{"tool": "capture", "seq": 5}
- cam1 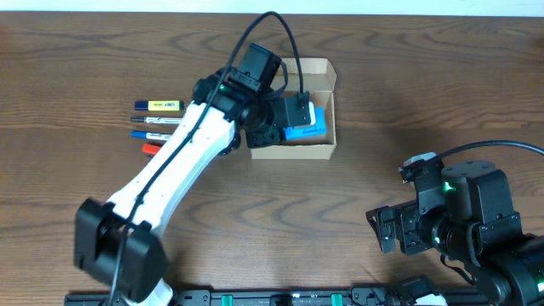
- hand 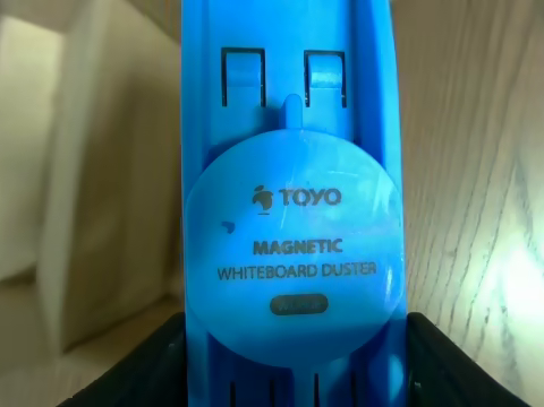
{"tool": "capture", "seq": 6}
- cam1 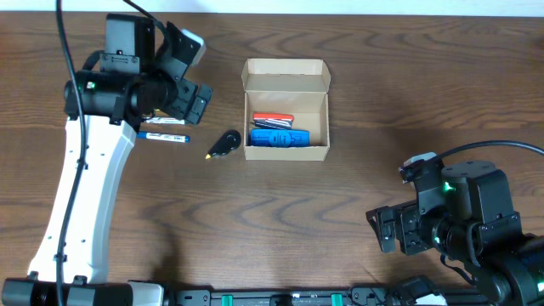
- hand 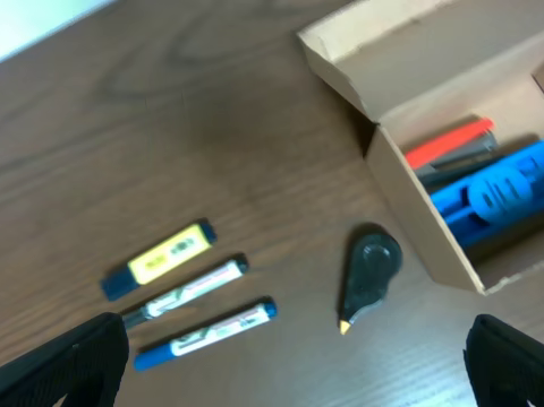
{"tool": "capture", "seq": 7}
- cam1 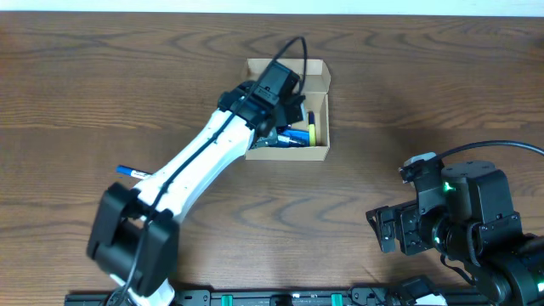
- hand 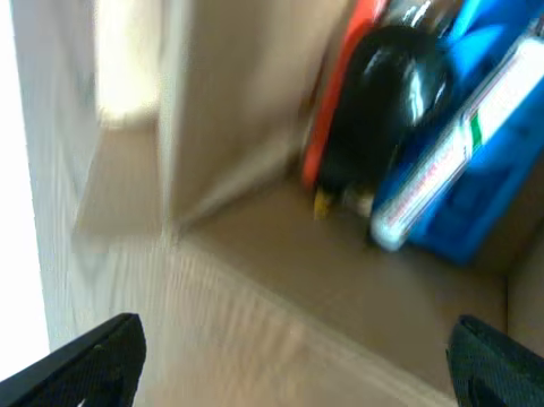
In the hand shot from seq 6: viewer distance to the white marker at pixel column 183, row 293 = 34.5 centimeters
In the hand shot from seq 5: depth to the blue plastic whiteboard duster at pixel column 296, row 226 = 7.9 centimeters
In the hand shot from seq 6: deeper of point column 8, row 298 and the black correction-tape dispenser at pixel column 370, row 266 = point column 8, row 298
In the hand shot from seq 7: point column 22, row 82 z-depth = 36.0 centimeters
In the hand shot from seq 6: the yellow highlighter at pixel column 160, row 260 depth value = 35.1 centimeters
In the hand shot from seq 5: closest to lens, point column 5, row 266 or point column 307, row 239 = point column 307, row 239
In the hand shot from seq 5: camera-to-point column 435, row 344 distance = 7.2 centimeters
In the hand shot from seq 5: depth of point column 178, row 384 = 8.3 centimeters
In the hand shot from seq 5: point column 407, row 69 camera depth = 24.4 centimeters
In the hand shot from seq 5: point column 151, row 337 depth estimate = 7.8 centimeters
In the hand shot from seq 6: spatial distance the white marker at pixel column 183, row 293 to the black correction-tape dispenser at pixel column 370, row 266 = 17.3 centimeters
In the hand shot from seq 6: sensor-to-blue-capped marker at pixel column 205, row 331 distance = 33.7 centimeters
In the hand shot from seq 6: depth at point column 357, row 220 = 34.8 centimeters
